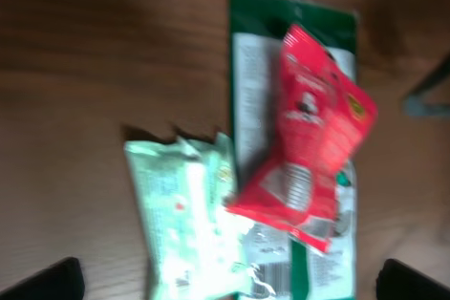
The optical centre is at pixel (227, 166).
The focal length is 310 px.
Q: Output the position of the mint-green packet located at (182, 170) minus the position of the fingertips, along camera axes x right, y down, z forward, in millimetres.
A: (-32, -30, 126)
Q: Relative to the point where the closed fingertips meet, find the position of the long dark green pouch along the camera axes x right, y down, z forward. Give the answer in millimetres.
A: (69, 80, 187)
